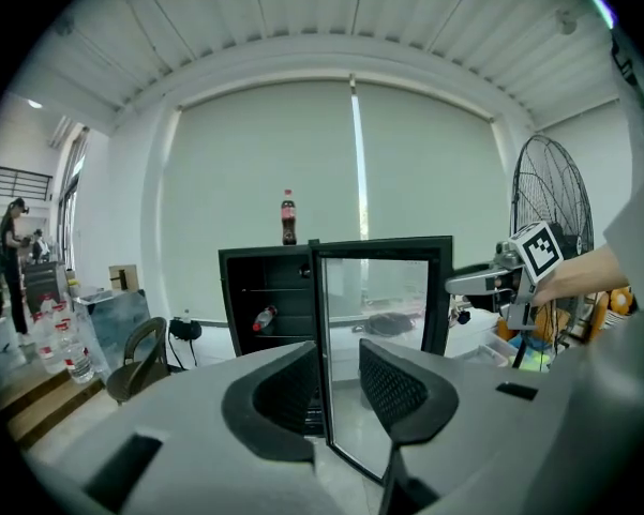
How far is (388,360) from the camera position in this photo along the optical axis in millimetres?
76

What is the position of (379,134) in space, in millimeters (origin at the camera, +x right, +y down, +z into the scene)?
(443, -985, 1063)

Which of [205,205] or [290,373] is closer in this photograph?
[290,373]

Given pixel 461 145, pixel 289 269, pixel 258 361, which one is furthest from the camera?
pixel 461 145

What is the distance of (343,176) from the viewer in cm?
110.4

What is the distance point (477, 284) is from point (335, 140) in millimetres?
1305

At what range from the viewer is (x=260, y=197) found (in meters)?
1.120

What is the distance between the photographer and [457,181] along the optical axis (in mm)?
1079

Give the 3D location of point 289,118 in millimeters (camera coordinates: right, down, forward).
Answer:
(-272, -1114, 1065)

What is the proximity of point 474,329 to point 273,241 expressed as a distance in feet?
5.722

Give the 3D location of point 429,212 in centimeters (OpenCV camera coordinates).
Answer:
(83.8, -36.1, 110.5)

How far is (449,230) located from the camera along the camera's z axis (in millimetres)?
1114

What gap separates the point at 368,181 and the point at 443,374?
48.96 inches

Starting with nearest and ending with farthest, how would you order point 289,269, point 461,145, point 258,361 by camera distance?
point 258,361
point 289,269
point 461,145

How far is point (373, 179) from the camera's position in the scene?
1094 mm

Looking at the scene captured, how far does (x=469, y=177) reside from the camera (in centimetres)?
107.2

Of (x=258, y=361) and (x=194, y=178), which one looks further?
(x=194, y=178)

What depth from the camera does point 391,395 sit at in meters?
0.066

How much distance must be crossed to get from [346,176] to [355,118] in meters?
0.538

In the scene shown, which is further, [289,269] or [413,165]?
[413,165]

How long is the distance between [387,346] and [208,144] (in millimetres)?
1755

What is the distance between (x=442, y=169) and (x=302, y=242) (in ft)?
4.311

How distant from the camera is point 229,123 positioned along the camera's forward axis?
3.496 feet
